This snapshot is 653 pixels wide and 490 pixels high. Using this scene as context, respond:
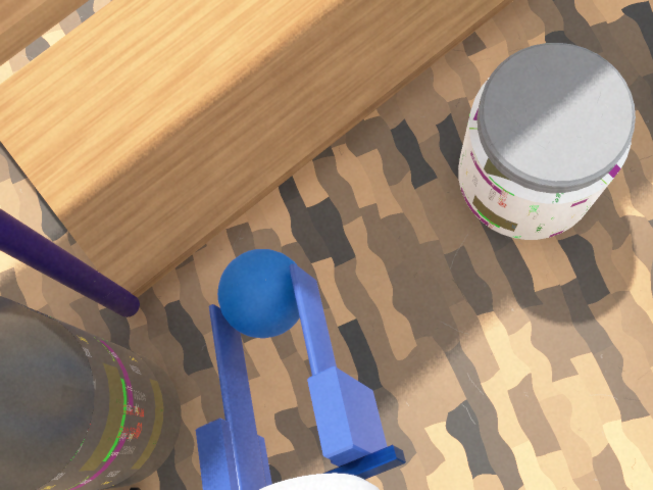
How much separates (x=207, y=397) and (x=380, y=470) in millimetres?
174

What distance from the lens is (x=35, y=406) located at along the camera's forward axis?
0.30 meters

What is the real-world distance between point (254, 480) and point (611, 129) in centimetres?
22.9

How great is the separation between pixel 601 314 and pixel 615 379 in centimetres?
3.6

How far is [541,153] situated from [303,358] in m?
0.18

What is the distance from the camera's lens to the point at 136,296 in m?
0.51

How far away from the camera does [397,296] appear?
0.50 meters

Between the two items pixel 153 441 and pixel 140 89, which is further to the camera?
pixel 140 89

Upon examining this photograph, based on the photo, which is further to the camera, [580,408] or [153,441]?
[580,408]

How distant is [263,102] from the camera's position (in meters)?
0.52

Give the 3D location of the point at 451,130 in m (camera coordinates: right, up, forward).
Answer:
(0.074, 0.068, 0.523)

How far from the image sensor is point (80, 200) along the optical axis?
516 mm

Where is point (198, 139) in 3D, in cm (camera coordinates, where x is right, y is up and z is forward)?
(-7.6, 6.2, 52.0)

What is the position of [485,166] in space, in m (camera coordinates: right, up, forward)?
(0.078, 0.038, 0.434)

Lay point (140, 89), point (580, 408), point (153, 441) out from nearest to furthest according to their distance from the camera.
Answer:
1. point (153, 441)
2. point (580, 408)
3. point (140, 89)

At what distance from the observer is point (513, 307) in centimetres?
49.5

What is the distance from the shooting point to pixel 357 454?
34.3cm

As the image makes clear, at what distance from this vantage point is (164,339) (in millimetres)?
505

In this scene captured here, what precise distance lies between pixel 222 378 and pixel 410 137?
0.21 metres

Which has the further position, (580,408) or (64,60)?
(64,60)

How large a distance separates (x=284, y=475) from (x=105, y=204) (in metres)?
0.19

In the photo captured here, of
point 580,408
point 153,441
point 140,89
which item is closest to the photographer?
point 153,441

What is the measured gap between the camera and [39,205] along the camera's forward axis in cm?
53.0
